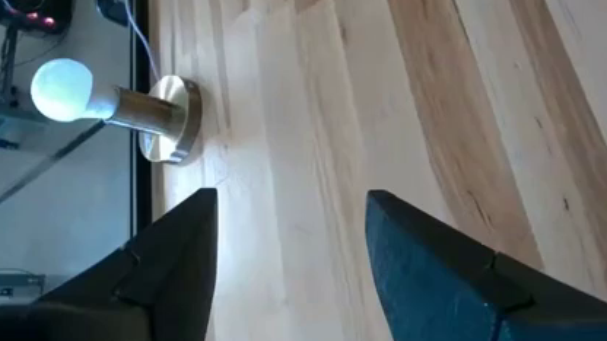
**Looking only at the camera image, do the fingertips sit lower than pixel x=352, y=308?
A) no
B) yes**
A)

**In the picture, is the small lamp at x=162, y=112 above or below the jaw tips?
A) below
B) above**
B)

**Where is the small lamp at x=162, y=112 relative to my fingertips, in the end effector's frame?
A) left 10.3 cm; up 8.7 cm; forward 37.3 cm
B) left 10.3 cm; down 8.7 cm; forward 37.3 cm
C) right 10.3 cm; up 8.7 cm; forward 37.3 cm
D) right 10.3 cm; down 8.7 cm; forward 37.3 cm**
B)

